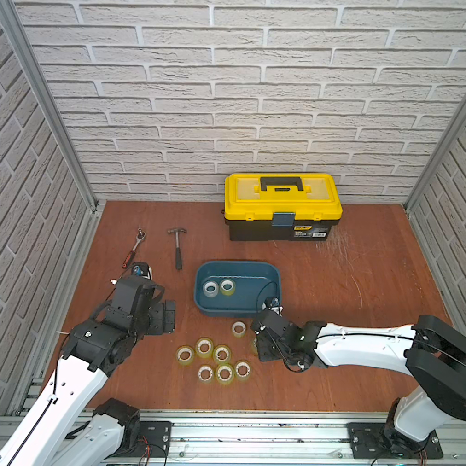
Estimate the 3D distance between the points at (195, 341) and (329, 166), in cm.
72.7
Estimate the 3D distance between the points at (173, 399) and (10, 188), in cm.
65.0
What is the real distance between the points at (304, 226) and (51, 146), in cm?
81.0
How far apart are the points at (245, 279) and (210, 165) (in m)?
0.41
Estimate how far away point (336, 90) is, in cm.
94.1
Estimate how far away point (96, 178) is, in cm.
118.6
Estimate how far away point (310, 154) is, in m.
1.11
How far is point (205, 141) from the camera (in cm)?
106.9
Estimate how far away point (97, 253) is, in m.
1.09
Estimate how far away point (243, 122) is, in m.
1.02
